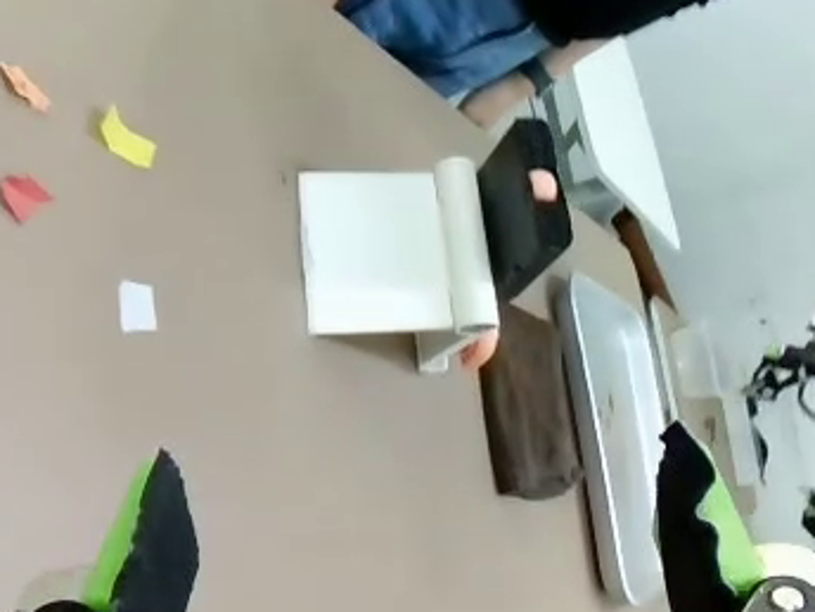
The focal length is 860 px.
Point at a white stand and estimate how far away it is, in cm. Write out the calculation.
Pixel: (394, 243)
Opposite edges: (303, 279), (487, 260)
Span in the image = √((487 − 303)² + (279 − 260)²) = 185 px
Actual span ≈ 10.9 cm
Distance from the camera = focal length × actual span ÷ span in the image = 860 × 10.9 ÷ 185 = 50.7 cm
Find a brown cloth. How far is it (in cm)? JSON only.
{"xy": [527, 404], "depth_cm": 69.9}
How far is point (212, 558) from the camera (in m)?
0.362
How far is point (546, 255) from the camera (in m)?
0.472
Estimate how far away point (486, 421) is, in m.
0.652
